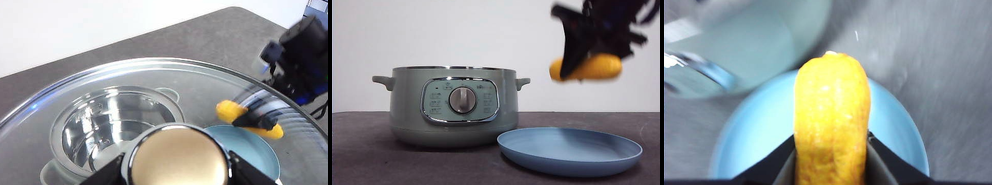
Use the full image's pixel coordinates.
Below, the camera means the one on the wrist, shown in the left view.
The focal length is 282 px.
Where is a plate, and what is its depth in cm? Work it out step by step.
Location: (257, 150)
Edge pixels: (213, 126), (279, 166)
Apparent size = sqrt((279 - 213)^2 + (166 - 126)^2) = 77 px
True size ≈ 17.1 cm
Distance = focal length * true size / apparent size = 282 * 17.1 / 77 = 62.6 cm
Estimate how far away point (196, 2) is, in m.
1.132
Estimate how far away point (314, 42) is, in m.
0.412
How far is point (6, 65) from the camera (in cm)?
81.2
